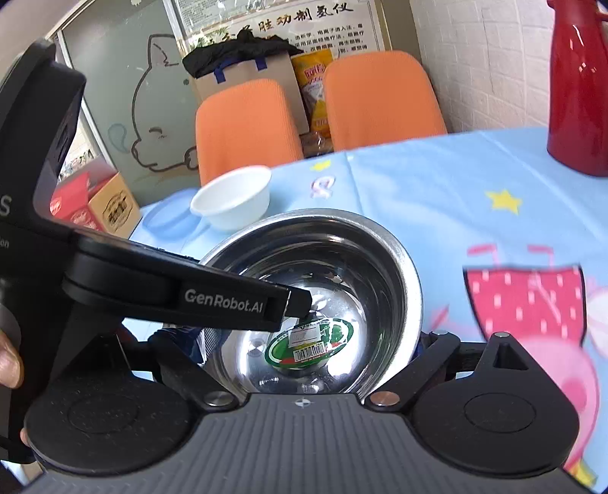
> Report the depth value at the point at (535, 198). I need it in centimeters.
25.2
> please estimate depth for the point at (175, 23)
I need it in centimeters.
94.6
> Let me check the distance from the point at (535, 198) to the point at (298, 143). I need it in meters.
0.705
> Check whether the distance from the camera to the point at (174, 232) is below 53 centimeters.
yep
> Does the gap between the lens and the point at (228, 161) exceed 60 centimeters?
yep
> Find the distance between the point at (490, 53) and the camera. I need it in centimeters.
51.4
